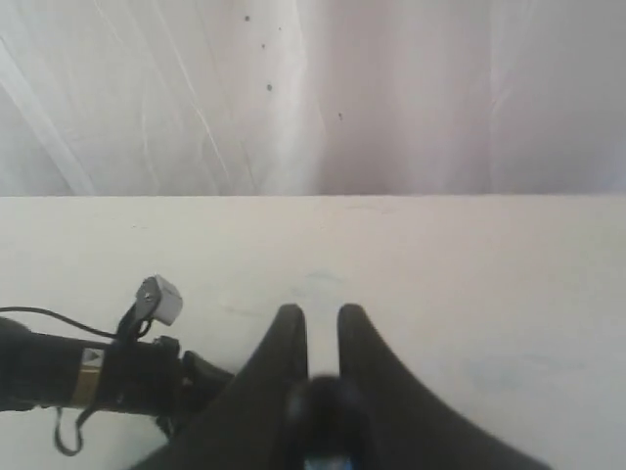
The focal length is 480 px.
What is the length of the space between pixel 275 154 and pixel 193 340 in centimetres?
36.6

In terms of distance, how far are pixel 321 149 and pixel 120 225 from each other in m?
0.357

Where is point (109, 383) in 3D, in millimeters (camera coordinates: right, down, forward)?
(-172, 143, 411)

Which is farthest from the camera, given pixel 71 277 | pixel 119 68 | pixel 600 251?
pixel 119 68

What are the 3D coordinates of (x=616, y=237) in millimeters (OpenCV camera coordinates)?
(360, 27, 575)

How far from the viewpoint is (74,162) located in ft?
3.236

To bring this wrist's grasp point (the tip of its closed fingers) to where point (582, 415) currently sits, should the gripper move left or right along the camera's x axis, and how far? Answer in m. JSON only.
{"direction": "right", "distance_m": 0.235}

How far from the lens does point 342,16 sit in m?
0.652

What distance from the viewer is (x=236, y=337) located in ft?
1.884

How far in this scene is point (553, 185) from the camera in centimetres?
73.5

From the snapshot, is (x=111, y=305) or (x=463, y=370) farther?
(x=111, y=305)

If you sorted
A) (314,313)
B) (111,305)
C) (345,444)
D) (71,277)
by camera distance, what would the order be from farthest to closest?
(71,277) → (111,305) → (314,313) → (345,444)

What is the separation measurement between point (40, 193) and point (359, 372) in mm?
1172

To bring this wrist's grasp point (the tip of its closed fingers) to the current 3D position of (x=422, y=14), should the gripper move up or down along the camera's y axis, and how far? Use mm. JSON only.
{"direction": "up", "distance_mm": 290}

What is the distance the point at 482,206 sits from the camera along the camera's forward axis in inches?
26.16

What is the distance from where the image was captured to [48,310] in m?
0.668

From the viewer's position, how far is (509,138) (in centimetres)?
70.3

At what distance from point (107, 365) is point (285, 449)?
40.3cm

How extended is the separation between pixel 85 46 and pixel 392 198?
1.829 feet

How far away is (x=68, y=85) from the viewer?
86.0 centimetres

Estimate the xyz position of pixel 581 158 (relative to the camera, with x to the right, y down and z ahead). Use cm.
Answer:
(38.4, -8.0, 69.4)

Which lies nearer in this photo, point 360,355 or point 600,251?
point 360,355

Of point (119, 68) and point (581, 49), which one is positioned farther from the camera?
point (119, 68)

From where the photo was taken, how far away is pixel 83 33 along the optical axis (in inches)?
30.83

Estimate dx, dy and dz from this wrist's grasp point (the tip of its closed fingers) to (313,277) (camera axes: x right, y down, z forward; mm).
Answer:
(0, 48, 503)

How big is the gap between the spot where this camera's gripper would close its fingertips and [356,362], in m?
0.033

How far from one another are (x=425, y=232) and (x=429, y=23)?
271 mm
